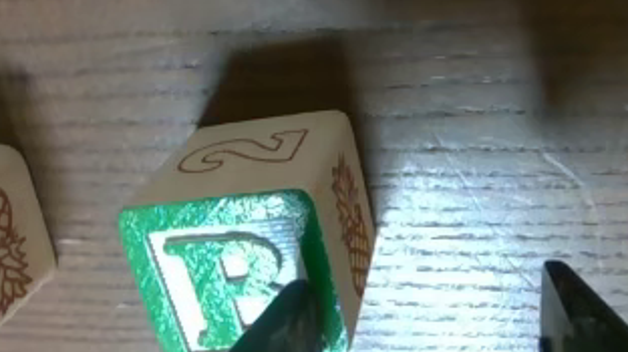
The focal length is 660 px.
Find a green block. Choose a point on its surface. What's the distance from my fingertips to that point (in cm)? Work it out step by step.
Where the fingertips would meet: at (404, 328), depth ≈ 9.5 cm
Green block: at (218, 250), depth ≈ 9.4 cm
Forward = object depth − fingertip depth = 9.4 − 9.5 = -0.1 cm
Right of the fingertips ≈ -2.7 cm
Down from the fingertips ≈ -1.2 cm
Distance = √(forward² + right² + down²) = √((-0.1)² + (-2.7)² + (-1.2)²) = 3.0 cm
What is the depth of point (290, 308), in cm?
8.2
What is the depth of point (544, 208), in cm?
12.0
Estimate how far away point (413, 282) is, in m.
0.13
